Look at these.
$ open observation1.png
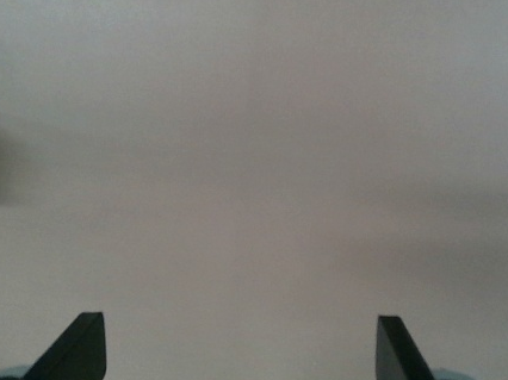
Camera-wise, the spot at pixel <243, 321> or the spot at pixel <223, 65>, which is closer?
the spot at pixel <223, 65>
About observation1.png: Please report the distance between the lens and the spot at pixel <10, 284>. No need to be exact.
65 cm
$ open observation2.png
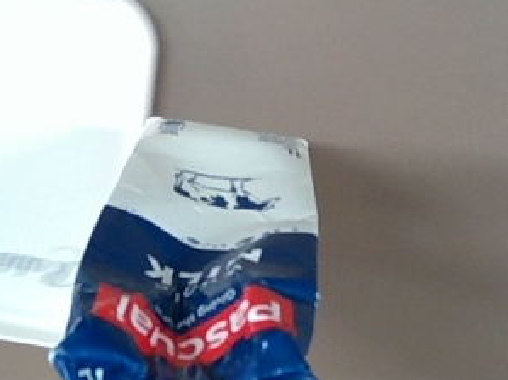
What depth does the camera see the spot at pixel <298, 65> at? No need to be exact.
37 cm
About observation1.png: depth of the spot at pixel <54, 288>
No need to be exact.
65 cm
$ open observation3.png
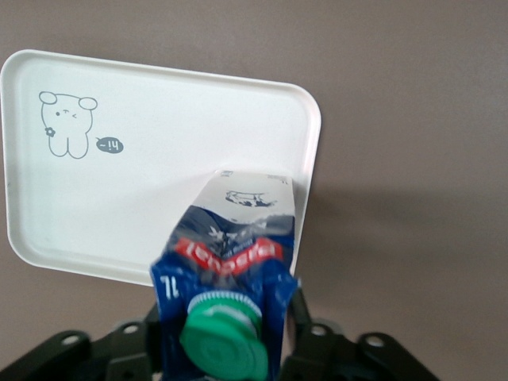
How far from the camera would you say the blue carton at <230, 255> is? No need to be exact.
13 cm
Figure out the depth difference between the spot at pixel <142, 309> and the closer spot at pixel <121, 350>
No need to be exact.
24 cm
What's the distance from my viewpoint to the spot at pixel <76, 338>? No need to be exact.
11 cm
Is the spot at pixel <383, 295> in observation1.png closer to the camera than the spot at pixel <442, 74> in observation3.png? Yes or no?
no
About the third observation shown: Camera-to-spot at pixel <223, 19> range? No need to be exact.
28 cm
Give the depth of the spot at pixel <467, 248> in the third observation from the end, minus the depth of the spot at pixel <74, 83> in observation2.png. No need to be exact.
21 cm
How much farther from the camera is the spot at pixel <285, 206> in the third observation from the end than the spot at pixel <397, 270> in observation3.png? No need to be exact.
27 cm
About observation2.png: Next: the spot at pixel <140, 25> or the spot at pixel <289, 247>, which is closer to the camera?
the spot at pixel <289, 247>
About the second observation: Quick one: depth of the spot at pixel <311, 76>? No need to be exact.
37 cm
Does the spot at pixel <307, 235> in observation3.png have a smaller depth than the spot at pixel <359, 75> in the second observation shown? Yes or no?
yes
